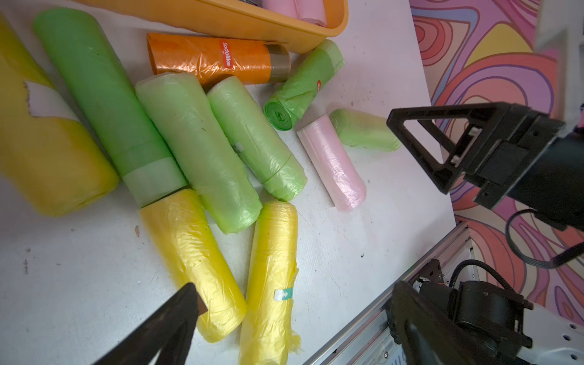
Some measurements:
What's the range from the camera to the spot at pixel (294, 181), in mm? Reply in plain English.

In camera coordinates, the spot at pixel (294, 181) has a depth of 229 mm.

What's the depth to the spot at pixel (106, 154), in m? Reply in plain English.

Measured from the camera, the spot at pixel (106, 154) is 0.17 m away.

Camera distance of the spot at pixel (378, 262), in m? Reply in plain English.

Looking through the camera, the spot at pixel (378, 262) is about 0.36 m away.

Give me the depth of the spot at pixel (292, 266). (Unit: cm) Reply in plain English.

The spot at pixel (292, 266) sits 22 cm from the camera.

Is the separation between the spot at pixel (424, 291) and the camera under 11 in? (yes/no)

no

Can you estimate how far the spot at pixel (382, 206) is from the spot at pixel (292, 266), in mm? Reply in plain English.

From the spot at pixel (292, 266) to the spot at pixel (382, 206) it is 239 mm.

